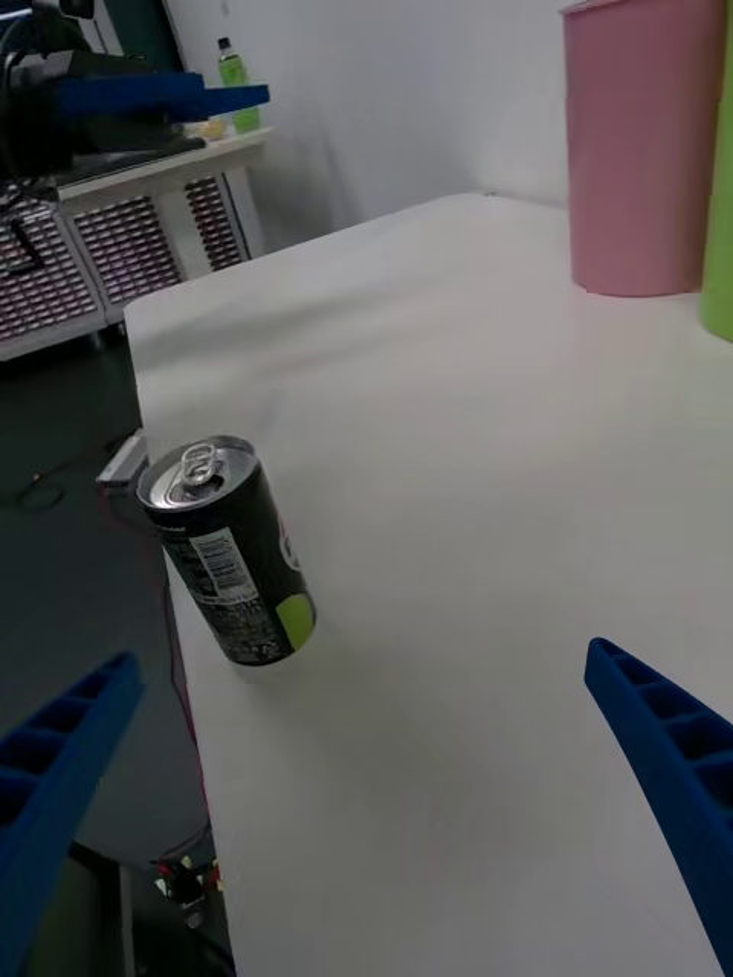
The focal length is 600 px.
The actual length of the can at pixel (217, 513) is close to 111 millimetres.
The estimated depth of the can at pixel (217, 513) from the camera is 238 millimetres.
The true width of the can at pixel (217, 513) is 48 millimetres.
